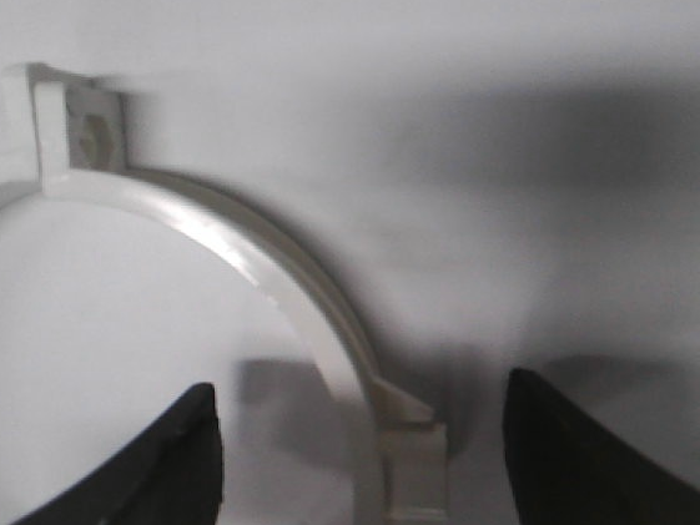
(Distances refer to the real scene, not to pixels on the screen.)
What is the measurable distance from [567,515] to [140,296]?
3.67 inches

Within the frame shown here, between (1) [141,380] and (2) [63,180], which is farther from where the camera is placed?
(1) [141,380]

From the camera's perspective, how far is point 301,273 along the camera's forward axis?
0.115 metres

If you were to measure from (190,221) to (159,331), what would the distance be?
3.4 cm

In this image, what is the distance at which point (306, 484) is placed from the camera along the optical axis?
0.443 feet

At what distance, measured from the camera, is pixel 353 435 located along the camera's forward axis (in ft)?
0.370

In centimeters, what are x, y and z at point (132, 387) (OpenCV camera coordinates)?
(-4.8, 2.7, 13.7)

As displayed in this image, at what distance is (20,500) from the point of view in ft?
0.472

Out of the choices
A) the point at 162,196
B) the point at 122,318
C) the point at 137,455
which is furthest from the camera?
the point at 122,318

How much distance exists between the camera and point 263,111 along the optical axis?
0.405 ft

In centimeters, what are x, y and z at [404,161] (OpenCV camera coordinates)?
(1.1, -2.0, 12.2)

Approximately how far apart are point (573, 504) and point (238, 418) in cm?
7.4

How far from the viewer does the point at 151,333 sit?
134 millimetres

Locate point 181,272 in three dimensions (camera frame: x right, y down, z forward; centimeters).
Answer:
(-3.6, 0.2, 13.1)

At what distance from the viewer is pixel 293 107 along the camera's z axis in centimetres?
12.3

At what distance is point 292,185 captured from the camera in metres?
0.125

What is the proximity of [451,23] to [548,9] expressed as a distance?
18mm

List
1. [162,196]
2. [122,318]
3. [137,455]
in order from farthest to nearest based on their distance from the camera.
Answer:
1. [122,318]
2. [162,196]
3. [137,455]

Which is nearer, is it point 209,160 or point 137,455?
point 137,455

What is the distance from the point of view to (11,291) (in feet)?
0.448

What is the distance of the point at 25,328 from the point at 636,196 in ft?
0.429

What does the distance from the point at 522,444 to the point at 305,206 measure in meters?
0.061
